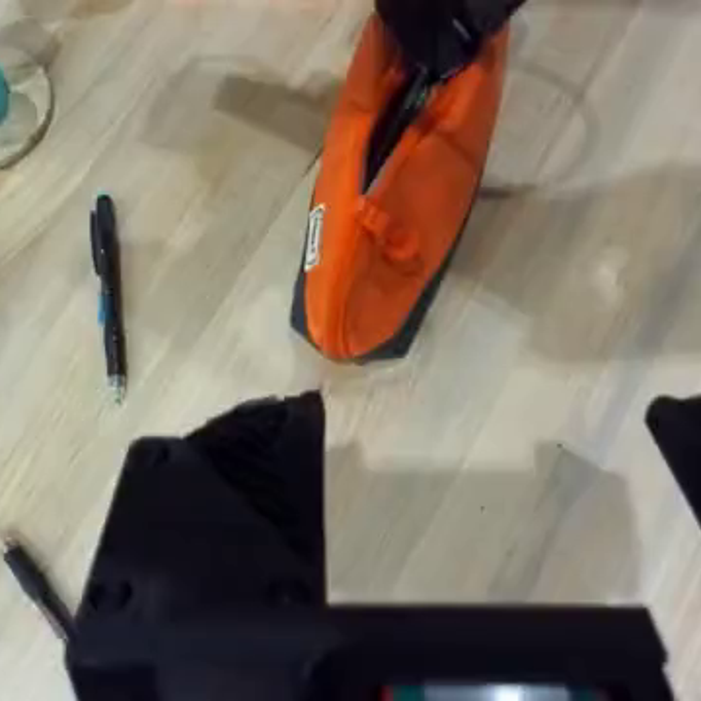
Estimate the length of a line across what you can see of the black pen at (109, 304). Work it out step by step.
True span ≈ 14.0 cm
Edge pixels: (100, 195), (117, 401)
Span in pixels = √((117 − 100)² + (401 − 195)²) = 207 px
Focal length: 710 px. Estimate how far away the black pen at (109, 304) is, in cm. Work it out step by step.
Distance = focal length × true span ÷ span in pixels = 710 × 14.0 ÷ 207 = 48.0 cm
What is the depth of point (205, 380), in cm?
44.9
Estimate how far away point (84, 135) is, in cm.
50.3
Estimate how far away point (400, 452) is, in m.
0.426
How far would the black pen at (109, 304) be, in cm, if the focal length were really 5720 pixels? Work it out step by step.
Distance = focal length × true span ÷ span in pixels = 5720 × 14.0 ÷ 207 = 386.9 cm
